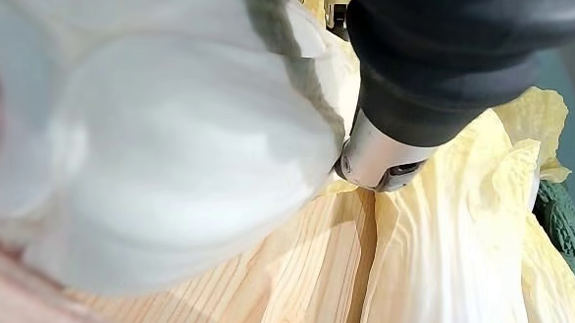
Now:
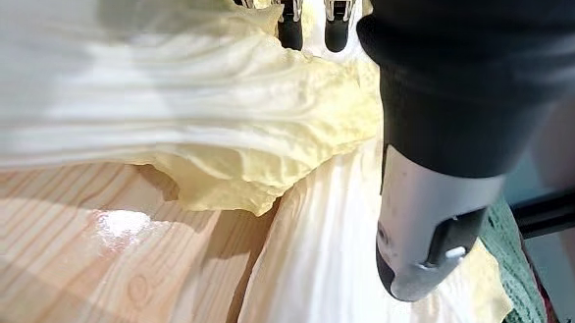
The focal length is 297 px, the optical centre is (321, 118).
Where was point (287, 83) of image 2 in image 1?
hidden
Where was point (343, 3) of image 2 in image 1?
on the gripper
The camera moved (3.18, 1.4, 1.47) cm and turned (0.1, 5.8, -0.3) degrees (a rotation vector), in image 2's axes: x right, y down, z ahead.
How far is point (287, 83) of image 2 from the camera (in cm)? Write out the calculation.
Same point in image 1: hidden, so can't triangulate
Estimated depth ≈ 14.1 cm
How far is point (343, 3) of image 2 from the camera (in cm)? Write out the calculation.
Same point in image 1: it moves with the camera, so can't triangulate
Estimated depth ≈ 14.8 cm
